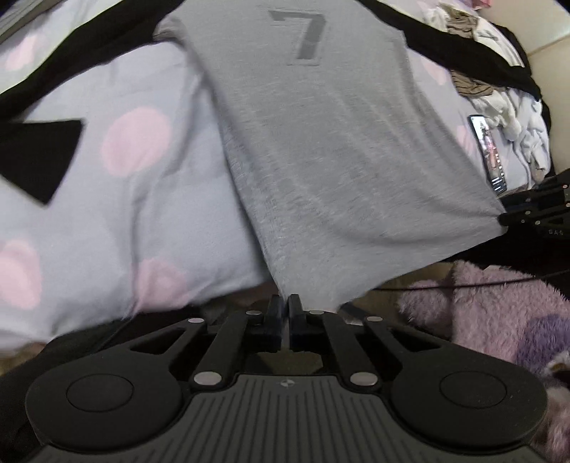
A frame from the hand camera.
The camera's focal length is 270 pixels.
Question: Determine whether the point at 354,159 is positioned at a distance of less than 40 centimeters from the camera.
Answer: Yes

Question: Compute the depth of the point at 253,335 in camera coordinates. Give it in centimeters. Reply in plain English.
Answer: The z-distance from the camera to the point at 253,335 is 9.4 centimeters.

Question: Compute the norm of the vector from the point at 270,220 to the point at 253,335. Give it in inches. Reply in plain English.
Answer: Going straight from the point at 270,220 to the point at 253,335 covers 5.7 inches.

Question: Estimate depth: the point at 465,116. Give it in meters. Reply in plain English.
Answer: The point at 465,116 appears at a camera distance of 0.362 meters.

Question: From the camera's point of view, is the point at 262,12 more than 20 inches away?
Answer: No

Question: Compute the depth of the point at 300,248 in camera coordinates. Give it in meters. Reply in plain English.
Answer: From the lens, the point at 300,248 is about 0.232 meters away.

